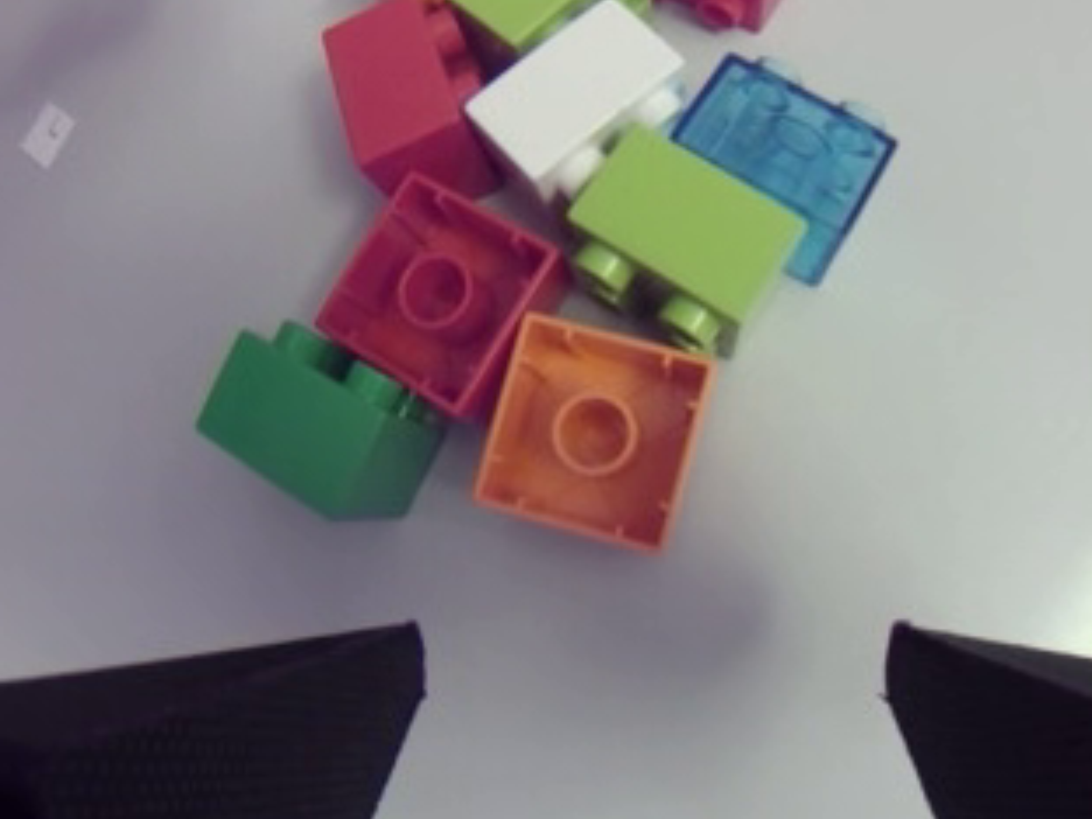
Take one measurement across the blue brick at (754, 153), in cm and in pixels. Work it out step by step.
Physical size ≈ 3.1 cm
Opposite edges: (683, 113), (857, 212)
Size in pixels = sqrt((857 - 683)^2 + (212 - 113)^2) = 200 px
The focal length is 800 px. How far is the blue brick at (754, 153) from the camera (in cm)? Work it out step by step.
Distance from the camera = focal length * physical size / size in pixels = 800 * 3.1 / 200 = 12.4 cm
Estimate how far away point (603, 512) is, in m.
0.13
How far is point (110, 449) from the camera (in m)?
0.15
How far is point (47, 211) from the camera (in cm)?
15.5
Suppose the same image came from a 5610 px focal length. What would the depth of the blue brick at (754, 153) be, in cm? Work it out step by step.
Distance from the camera = focal length * physical size / size in pixels = 5610 * 3.1 / 200 = 87.0 cm
